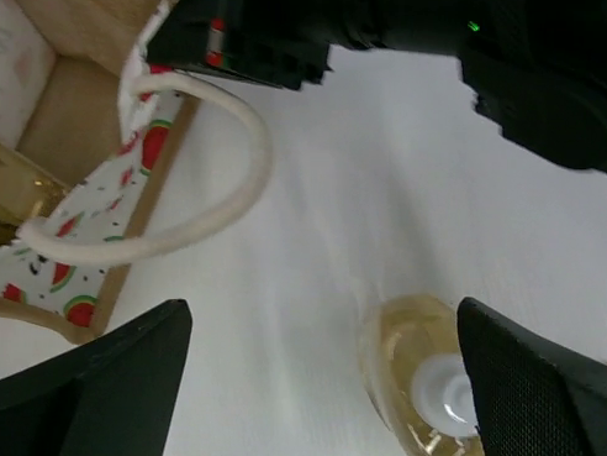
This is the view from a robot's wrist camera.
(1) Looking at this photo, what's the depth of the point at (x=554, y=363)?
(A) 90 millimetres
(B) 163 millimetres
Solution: (A) 90 millimetres
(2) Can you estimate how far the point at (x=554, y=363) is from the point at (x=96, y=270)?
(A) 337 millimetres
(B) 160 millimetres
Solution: (A) 337 millimetres
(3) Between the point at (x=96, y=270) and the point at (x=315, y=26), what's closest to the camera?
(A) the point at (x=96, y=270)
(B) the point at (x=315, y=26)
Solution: (B) the point at (x=315, y=26)
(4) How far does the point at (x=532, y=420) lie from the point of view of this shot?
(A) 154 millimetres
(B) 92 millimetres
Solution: (B) 92 millimetres
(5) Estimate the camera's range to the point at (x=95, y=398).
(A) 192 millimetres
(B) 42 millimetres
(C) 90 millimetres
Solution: (C) 90 millimetres
